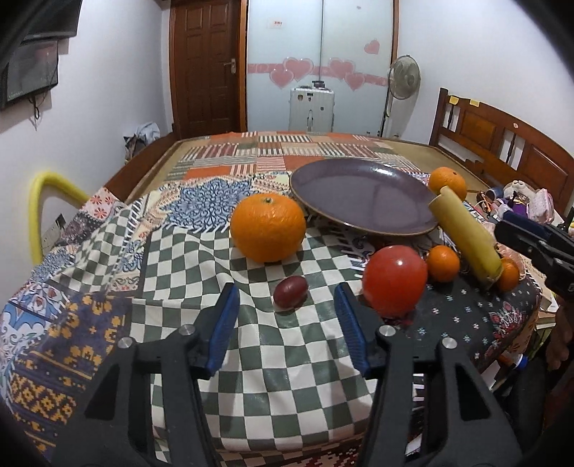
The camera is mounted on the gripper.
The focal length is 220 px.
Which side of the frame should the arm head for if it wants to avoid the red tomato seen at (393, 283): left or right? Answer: left
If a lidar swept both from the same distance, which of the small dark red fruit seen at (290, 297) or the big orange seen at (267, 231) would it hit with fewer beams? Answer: the small dark red fruit
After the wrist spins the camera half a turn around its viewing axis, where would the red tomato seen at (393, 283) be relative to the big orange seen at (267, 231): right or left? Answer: left
